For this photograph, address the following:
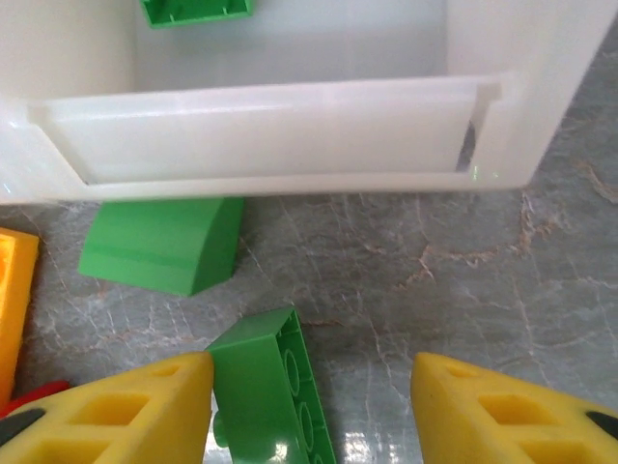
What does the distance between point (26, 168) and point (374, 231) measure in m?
0.094

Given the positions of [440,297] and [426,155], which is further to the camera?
[440,297]

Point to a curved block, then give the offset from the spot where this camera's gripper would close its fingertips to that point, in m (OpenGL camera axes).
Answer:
(164, 242), offset (-0.038, 0.032, -0.003)

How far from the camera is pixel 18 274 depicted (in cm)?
12.2

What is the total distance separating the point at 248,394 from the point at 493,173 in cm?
7.7

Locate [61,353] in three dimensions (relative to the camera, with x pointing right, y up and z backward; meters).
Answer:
(-0.089, -0.044, -0.132)

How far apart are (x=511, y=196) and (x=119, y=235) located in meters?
0.113

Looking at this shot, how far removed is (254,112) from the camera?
0.080m

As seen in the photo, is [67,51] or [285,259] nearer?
[67,51]

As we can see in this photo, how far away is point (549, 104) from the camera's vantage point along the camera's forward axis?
7.1 cm

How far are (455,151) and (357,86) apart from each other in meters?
0.026

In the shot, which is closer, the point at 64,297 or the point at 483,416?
the point at 483,416

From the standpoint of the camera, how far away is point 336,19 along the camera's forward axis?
11.6cm

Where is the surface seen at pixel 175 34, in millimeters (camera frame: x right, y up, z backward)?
(-45, 63, -121)

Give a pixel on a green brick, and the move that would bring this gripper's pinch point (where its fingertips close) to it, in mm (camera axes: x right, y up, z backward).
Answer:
(275, 387), offset (-9, -3, 3)

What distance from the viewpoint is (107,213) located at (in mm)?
99

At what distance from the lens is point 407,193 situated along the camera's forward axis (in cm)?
11.8

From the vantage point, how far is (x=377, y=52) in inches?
4.54

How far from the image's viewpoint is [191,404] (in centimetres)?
7.7
